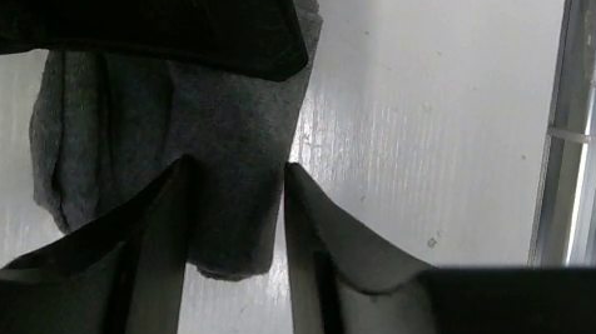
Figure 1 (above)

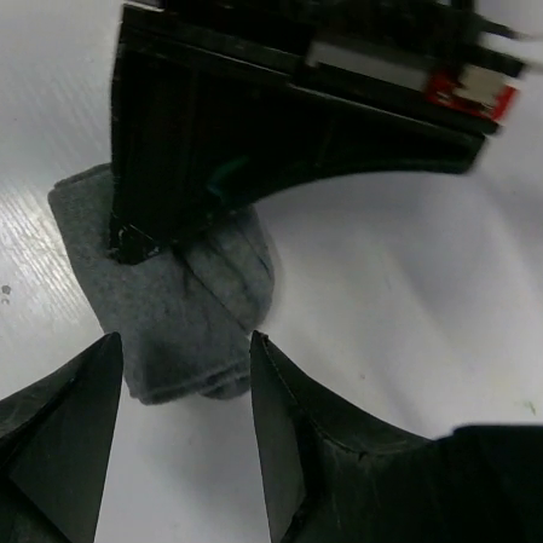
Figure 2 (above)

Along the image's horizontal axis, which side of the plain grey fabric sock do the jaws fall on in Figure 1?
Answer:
right
